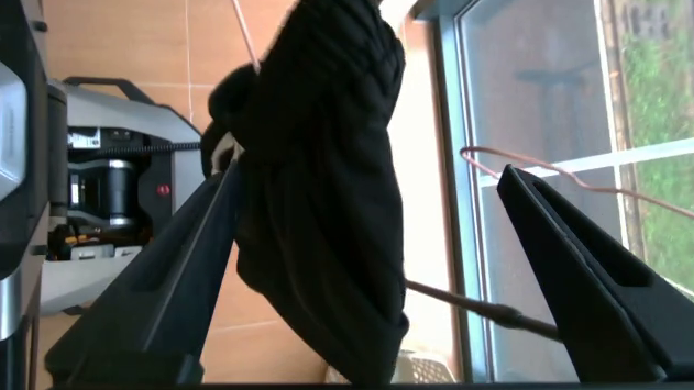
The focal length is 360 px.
<question>Estimate the distance from the camera to the point at (x=224, y=356). In feet, please. Leave out the unit.</question>
<answer>3.7</answer>
<question>So how far away from us is the point at (x=531, y=58) in this picture, in feet? Leave out the unit.</question>
<answer>3.8</answer>
<question>depth from camera for the point at (x=493, y=277)
In feet, please. Leave out the unit.</question>
<answer>4.6</answer>
